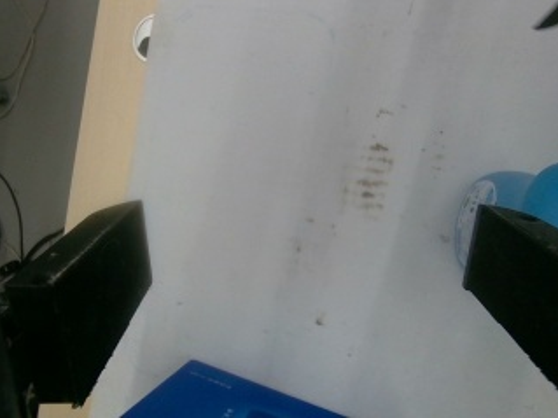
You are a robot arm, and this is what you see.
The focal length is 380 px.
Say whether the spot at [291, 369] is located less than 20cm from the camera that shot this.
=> no
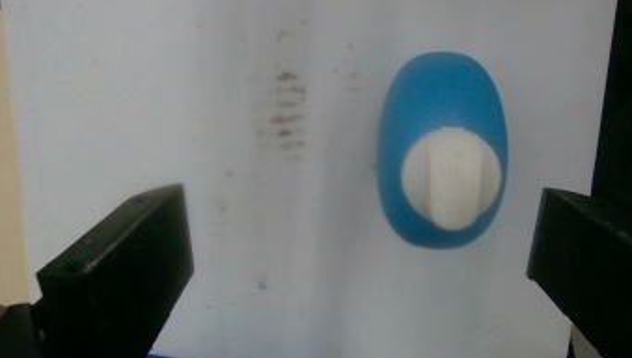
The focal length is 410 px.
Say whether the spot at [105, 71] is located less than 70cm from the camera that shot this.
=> yes
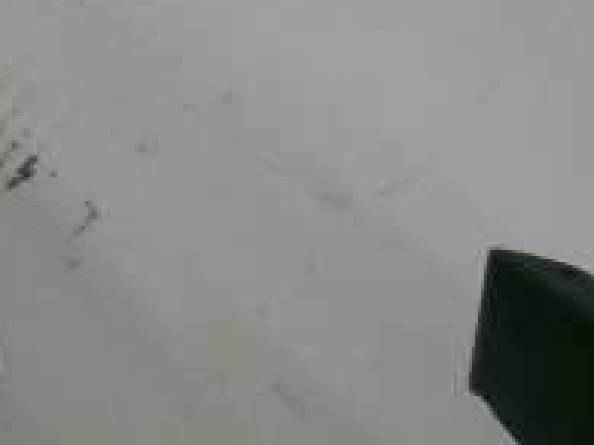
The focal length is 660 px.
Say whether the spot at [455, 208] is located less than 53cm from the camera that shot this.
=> yes
